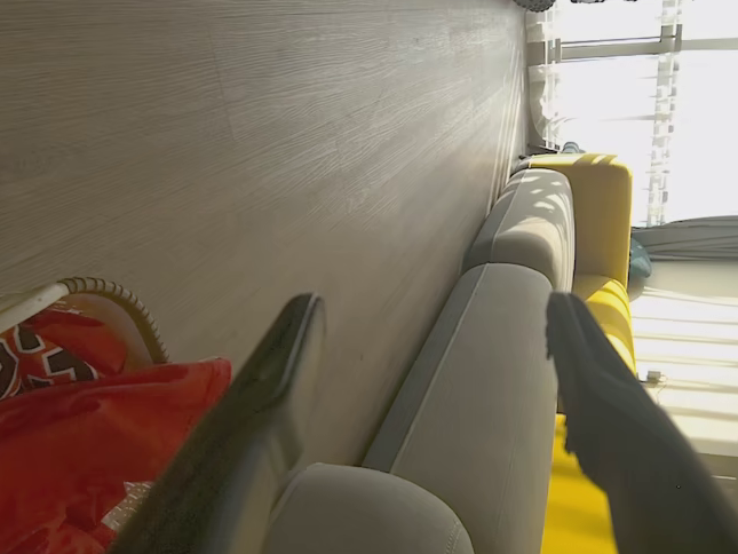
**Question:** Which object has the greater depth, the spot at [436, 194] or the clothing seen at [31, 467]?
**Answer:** spot at [436, 194]

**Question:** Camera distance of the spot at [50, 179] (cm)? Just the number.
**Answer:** 53.9

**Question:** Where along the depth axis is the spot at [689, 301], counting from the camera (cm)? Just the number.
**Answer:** 324.1

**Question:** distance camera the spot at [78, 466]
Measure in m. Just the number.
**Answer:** 0.423

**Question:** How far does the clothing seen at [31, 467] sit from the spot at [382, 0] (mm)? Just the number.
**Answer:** 1151

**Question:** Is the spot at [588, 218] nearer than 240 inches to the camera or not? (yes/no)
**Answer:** yes

